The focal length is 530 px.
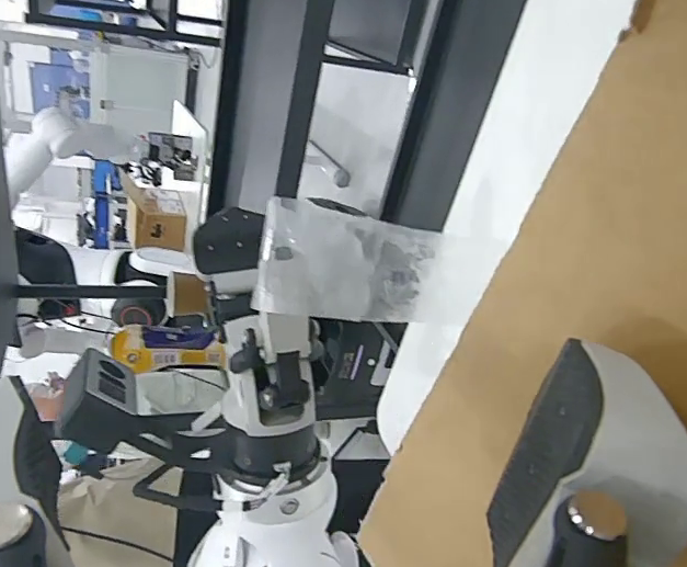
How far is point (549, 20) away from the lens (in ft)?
1.262

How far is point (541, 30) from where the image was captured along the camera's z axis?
391 millimetres

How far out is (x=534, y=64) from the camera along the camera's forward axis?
39.6 cm

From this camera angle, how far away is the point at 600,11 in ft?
1.136

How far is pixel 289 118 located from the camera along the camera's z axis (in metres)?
0.553

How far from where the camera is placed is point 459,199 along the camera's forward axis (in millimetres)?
469

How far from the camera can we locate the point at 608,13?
1.119ft
